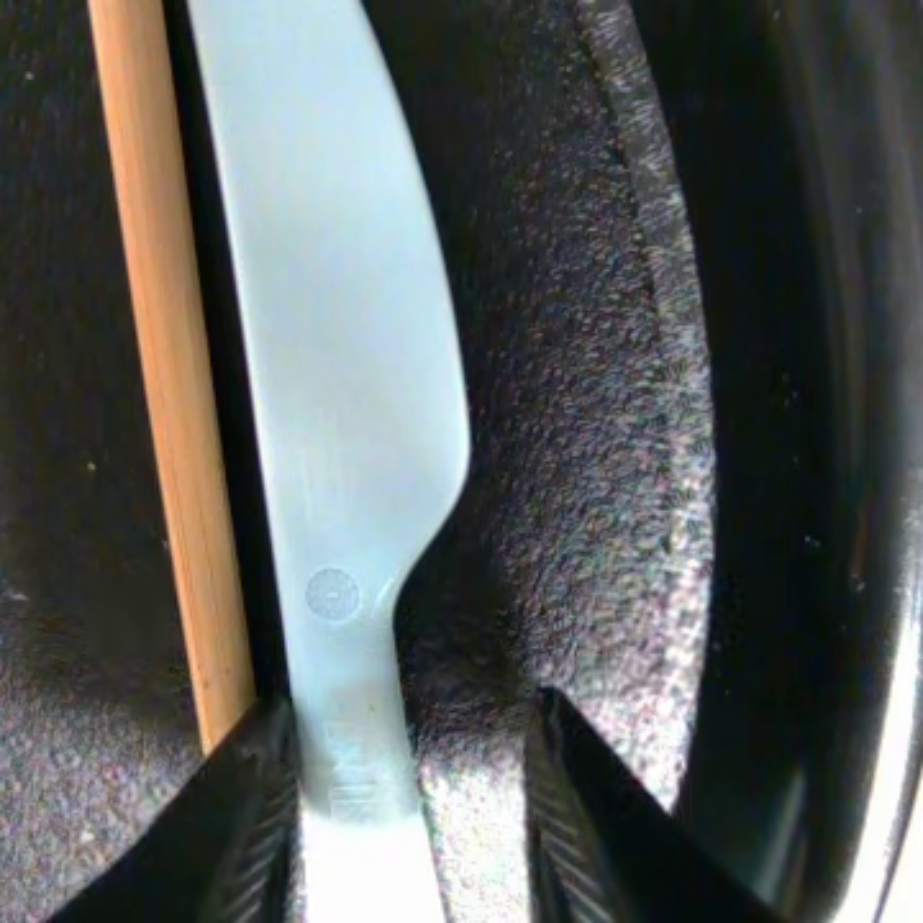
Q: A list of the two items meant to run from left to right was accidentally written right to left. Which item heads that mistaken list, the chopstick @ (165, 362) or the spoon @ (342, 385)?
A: the spoon
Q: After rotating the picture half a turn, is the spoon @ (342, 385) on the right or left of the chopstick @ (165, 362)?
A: left
